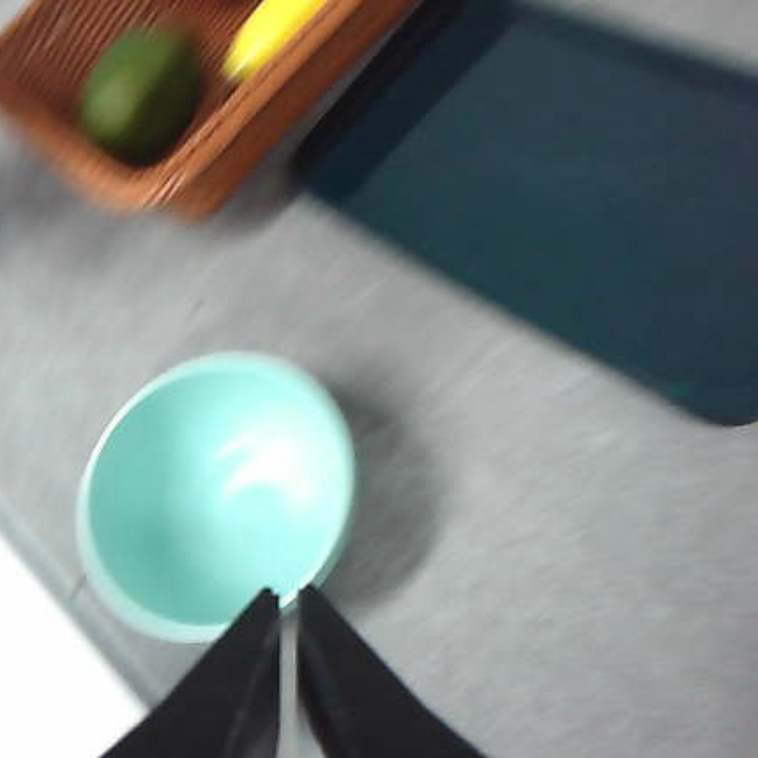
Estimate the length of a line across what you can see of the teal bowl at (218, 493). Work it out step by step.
Actual span: about 12.1 cm
Edges: (81, 553), (349, 432)
Span in pixels = sqrt((349 - 81)^2 + (553 - 432)^2) = 294 px
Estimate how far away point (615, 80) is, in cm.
39.6
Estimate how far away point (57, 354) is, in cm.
45.3
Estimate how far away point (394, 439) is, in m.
0.367
